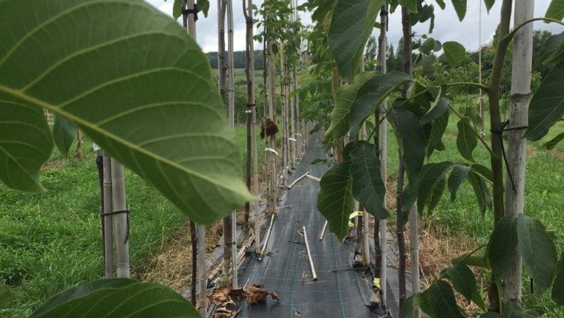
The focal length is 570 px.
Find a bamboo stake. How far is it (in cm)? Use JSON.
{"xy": [107, 218], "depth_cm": 137.9}
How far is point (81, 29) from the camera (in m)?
0.69
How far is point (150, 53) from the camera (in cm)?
68.9
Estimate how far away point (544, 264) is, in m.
1.09
